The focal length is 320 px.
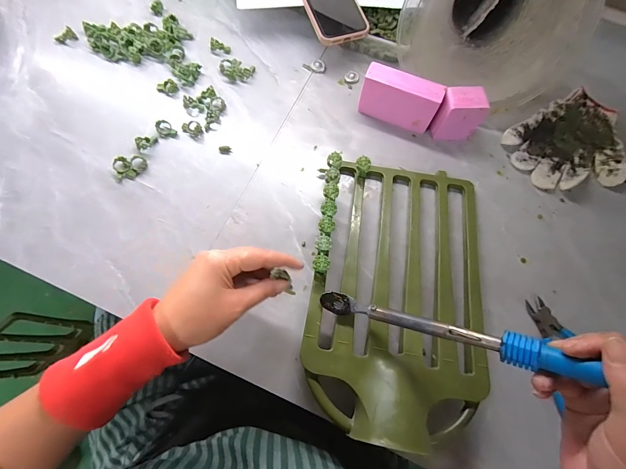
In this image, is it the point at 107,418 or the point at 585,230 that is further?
the point at 585,230

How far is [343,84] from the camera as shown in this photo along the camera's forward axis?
1.674 ft

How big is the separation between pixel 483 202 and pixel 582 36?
21.8 centimetres

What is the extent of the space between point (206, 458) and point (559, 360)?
0.351m

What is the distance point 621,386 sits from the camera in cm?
19.9

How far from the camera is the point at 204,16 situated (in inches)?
21.33

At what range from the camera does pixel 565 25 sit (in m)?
0.387

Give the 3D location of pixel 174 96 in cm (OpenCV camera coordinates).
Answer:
(-21.4, -21.4, 48.8)

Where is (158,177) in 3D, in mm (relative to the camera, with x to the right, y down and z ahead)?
(-215, -79, 441)

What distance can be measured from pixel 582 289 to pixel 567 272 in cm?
2.6

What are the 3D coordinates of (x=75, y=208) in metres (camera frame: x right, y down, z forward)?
(-0.318, -0.034, 0.423)

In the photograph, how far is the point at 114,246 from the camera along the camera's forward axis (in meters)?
0.407

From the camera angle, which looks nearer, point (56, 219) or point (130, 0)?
point (56, 219)

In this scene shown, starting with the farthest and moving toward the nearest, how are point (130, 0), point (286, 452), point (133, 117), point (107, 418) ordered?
point (130, 0)
point (133, 117)
point (286, 452)
point (107, 418)

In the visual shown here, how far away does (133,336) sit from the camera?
25.2 cm

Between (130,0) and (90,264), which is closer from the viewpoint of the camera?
(90,264)

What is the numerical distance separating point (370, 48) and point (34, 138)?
1.720ft

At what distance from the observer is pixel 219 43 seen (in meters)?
0.511

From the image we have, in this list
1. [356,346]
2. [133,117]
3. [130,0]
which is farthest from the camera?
[130,0]

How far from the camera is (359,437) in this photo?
0.299 meters

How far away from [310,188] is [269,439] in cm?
30.8

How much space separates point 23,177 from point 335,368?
0.484 m

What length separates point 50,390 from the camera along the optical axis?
235 mm
